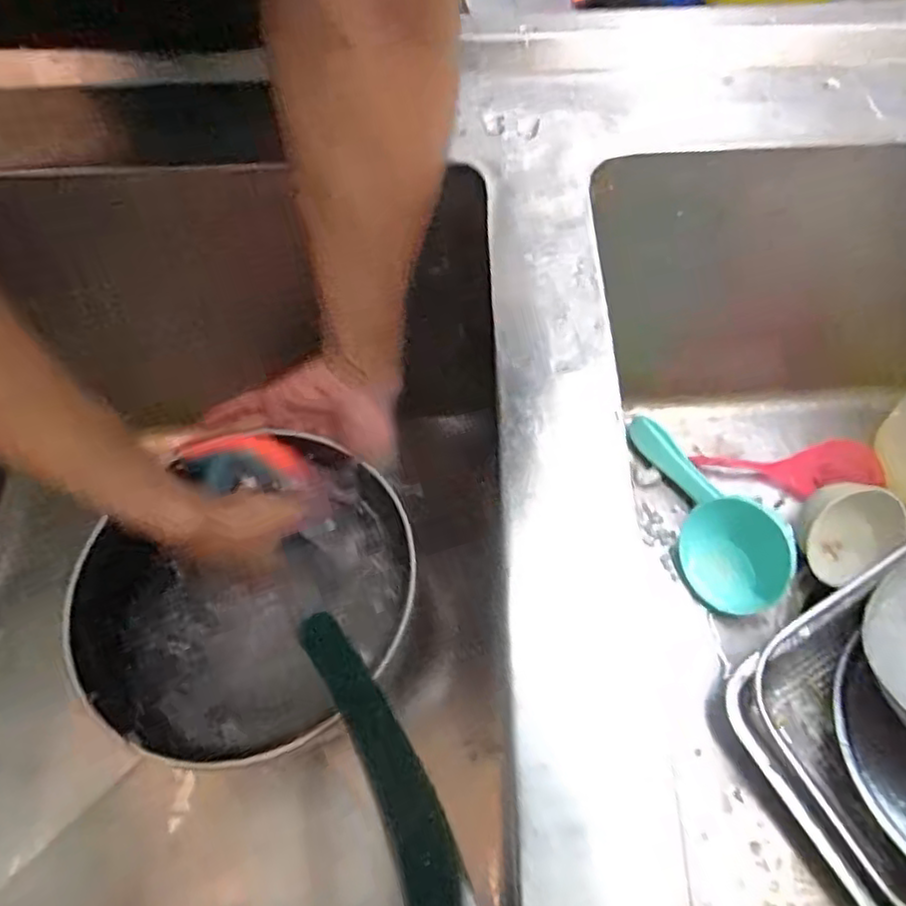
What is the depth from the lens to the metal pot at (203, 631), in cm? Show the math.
Opposite edges: (65, 599), (413, 599)
True size across the line of sight ≈ 25.7 cm
Apparent size = 413 - 65 = 348 px
Focal length ≈ 680 px
Depth = focal length · true size / apparent size = 680 · 25.7 / 348 = 50.2 cm
